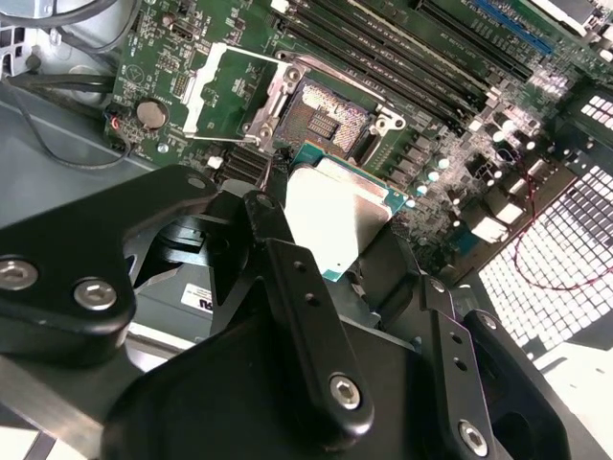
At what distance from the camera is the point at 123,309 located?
63 mm

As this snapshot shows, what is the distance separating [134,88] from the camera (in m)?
0.27

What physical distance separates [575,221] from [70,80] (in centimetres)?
36.2

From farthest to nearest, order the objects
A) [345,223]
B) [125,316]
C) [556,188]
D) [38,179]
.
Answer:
1. [556,188]
2. [38,179]
3. [345,223]
4. [125,316]

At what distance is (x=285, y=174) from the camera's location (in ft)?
0.45

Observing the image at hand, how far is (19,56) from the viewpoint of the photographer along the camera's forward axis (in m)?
0.26

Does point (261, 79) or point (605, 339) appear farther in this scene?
point (261, 79)

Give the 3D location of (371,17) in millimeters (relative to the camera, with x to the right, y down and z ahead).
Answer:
(41, -130, 233)

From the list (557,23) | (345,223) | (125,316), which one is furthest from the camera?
(557,23)

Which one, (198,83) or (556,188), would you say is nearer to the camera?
(198,83)

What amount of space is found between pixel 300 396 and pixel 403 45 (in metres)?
0.24

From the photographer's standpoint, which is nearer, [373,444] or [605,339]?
[373,444]

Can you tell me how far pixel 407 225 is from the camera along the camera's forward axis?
1.070 ft

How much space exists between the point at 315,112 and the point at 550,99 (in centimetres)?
16.3

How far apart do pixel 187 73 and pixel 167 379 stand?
0.801 feet

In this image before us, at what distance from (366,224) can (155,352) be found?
0.13m

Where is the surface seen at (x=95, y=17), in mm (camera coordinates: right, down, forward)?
(-142, -142, 253)

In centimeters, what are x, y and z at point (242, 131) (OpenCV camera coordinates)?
(-4.7, -7.2, 28.2)

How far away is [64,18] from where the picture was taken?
0.18m

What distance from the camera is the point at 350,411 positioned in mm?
61

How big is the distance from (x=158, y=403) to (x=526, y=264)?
0.28 m

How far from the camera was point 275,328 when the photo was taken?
78mm

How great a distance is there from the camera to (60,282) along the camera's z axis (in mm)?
61
